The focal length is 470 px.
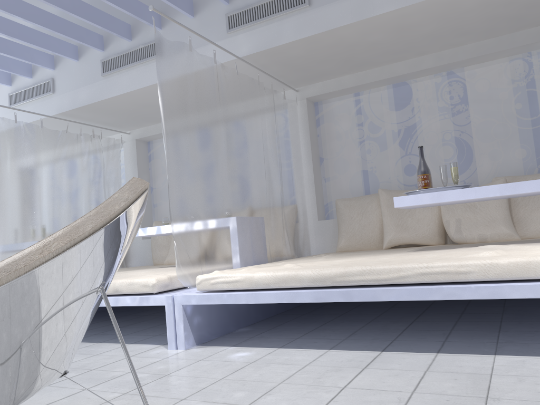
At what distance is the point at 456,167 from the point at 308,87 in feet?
6.60

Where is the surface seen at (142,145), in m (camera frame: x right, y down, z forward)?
(-1.53, -0.68, 5.59)

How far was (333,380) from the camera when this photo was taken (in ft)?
5.87

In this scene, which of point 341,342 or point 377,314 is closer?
point 341,342

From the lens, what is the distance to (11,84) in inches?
198

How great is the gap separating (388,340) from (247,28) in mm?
2532

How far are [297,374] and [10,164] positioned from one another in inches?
139

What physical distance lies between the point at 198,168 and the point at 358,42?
164 cm

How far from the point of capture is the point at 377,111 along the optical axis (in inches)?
171

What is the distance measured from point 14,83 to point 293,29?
3.31 metres

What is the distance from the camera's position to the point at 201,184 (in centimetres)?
296

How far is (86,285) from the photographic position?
45.8 inches

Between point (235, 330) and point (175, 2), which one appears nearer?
point (235, 330)

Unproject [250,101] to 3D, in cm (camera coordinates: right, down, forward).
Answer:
(-15, -79, 368)

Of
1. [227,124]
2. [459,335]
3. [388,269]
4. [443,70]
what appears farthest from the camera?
[443,70]

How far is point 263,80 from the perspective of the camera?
424 centimetres

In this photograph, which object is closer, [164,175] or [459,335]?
[459,335]

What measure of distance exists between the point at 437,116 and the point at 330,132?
100 centimetres

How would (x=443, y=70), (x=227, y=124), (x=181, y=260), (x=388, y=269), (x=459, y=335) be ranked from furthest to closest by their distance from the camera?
(x=443, y=70) > (x=227, y=124) > (x=181, y=260) > (x=459, y=335) > (x=388, y=269)

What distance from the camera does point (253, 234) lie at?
11.4 ft

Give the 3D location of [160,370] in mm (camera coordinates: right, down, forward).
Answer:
(-508, 779, 2162)

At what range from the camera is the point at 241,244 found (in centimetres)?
329

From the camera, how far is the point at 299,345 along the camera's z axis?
2.44 m
